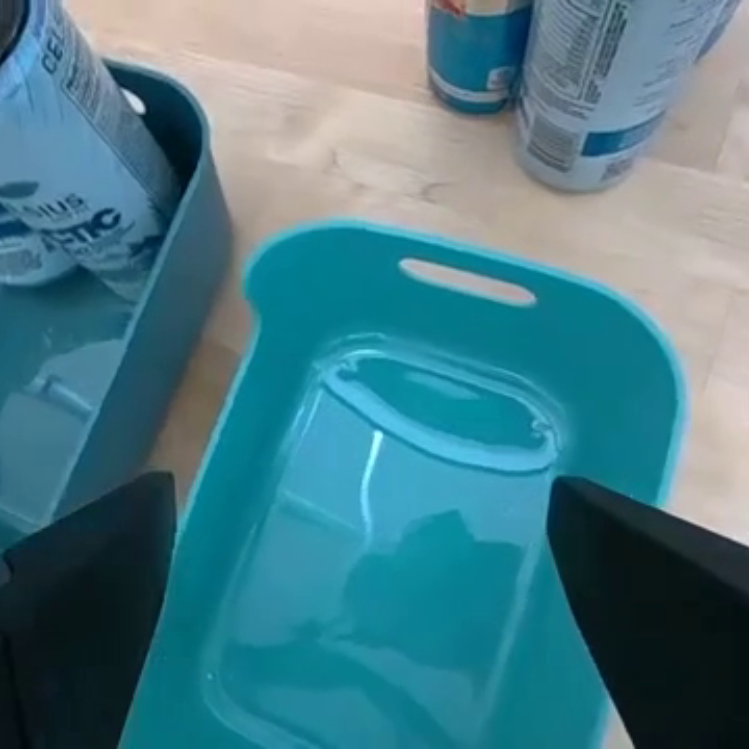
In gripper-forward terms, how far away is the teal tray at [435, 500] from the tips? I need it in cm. 14.3 cm.
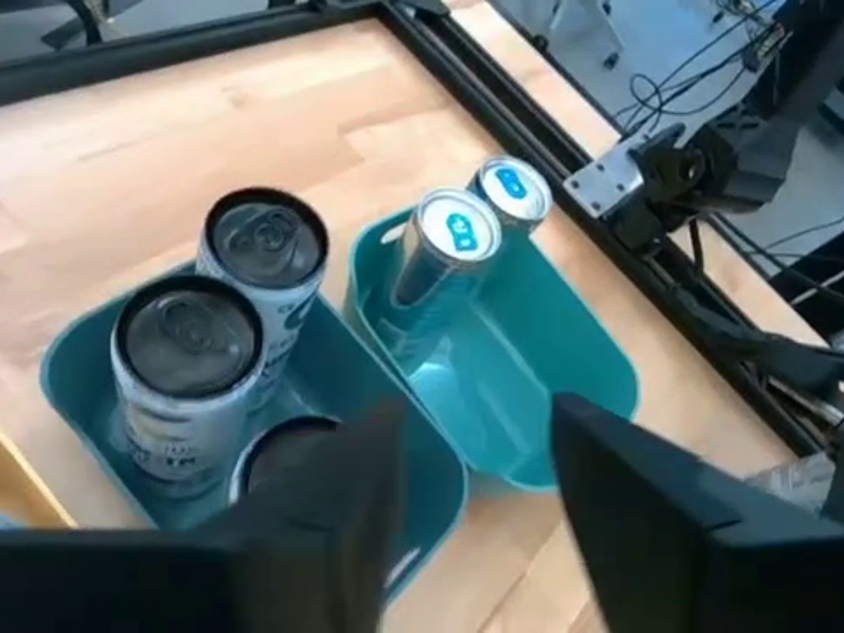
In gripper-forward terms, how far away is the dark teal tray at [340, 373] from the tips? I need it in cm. 22.0 cm.
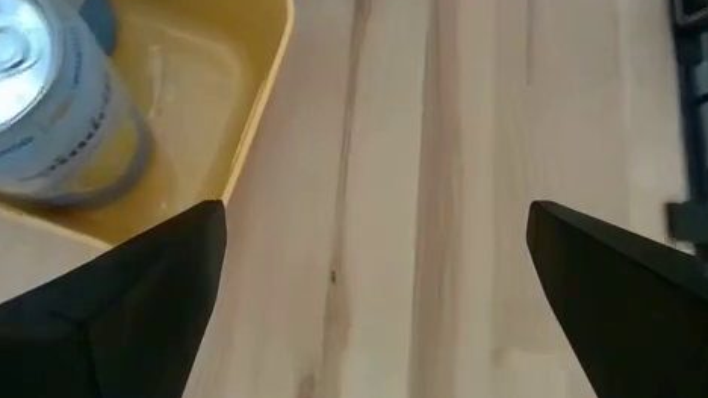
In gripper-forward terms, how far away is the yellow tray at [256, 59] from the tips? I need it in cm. 17.1 cm.
